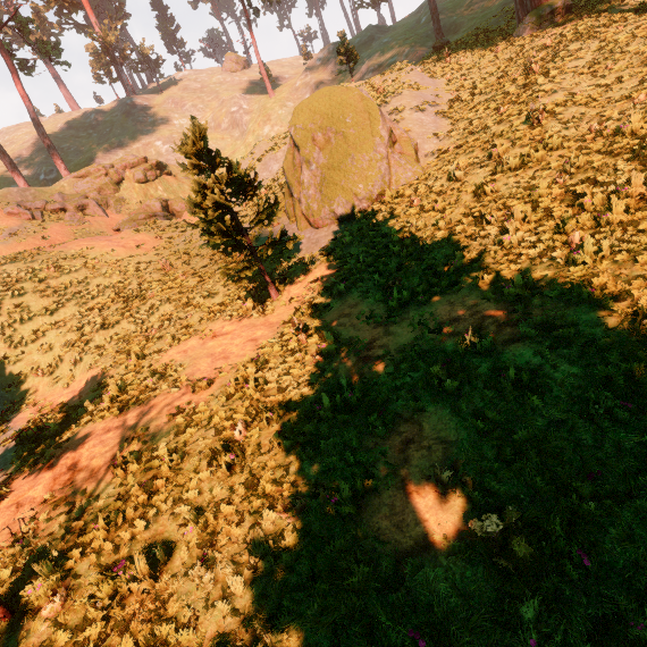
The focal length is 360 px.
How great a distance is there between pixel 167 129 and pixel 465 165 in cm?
5000

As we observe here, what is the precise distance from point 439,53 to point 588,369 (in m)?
30.4

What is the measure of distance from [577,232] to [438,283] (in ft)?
9.66

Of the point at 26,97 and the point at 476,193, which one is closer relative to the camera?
the point at 476,193

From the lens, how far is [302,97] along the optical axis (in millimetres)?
42692

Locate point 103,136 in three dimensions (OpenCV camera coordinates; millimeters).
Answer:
(-31387, -26665, 51340)

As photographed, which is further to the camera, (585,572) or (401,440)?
(401,440)

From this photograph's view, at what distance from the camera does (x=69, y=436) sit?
400 inches

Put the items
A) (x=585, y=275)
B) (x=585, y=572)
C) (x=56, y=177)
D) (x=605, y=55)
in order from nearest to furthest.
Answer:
(x=585, y=572), (x=585, y=275), (x=605, y=55), (x=56, y=177)

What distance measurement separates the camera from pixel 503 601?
3.81m

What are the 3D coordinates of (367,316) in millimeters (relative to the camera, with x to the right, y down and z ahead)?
(1170, -202, 9805)

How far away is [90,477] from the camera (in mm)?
7851

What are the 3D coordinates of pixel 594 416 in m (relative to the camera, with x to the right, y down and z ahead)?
(3.57, 1.22, 4.85)

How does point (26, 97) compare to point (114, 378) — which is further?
point (26, 97)

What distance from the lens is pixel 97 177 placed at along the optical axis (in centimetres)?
3275

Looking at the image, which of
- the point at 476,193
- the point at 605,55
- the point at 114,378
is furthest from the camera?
the point at 605,55

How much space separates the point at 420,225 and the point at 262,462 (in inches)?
338

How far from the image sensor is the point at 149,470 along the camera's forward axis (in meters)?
7.19

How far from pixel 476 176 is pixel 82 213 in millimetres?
31965

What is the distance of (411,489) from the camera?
513cm

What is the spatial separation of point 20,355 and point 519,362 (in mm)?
18838

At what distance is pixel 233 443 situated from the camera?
23.8ft

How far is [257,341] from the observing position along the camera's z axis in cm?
1133
